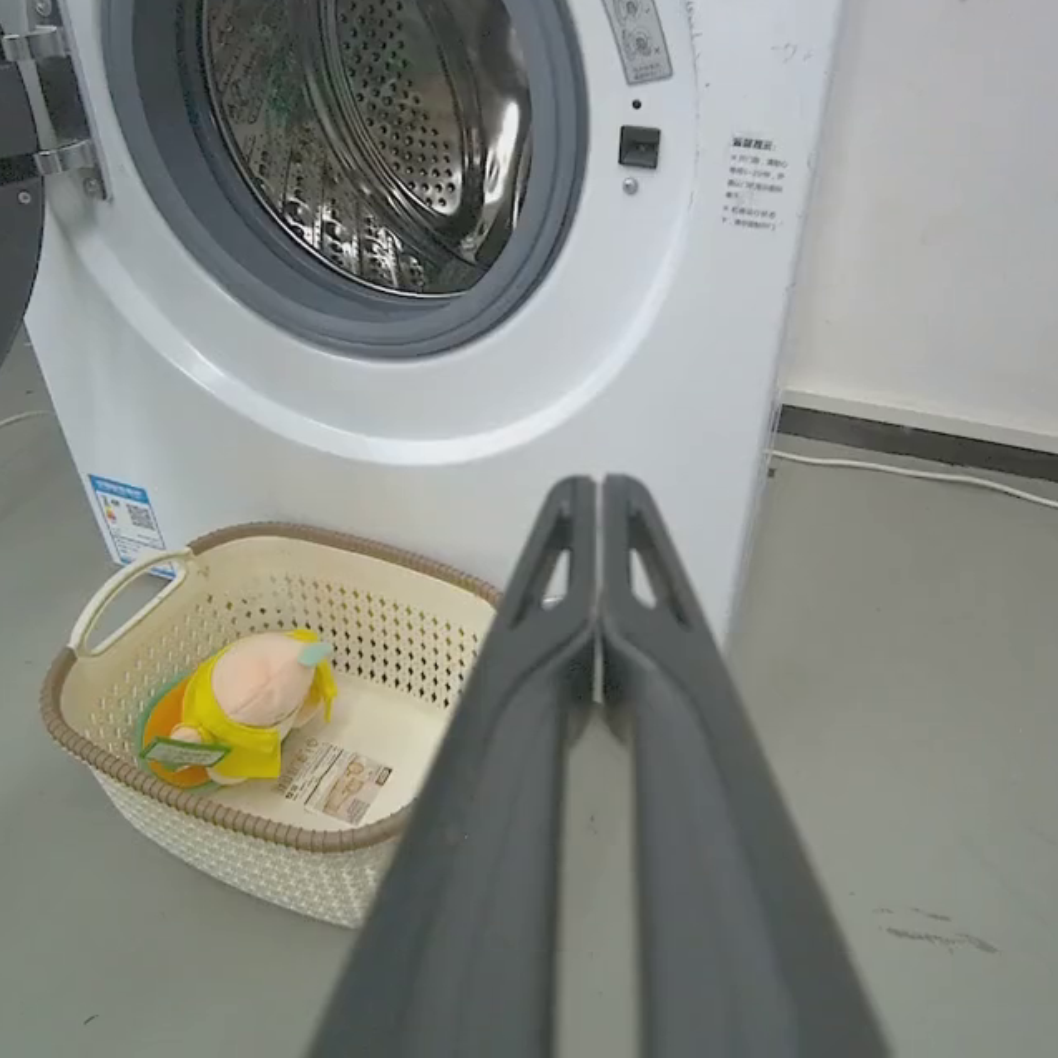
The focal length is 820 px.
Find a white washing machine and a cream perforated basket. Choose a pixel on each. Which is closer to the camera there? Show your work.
White washing machine: pixel (364, 117), depth ≈ 83.0 cm
Cream perforated basket: pixel (269, 578), depth ≈ 69.5 cm
Comparison: 69.5 < 83.0
Closer to the camera: cream perforated basket
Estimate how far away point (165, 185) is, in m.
0.579
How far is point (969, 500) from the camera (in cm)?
100.9
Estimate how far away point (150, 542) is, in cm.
77.3
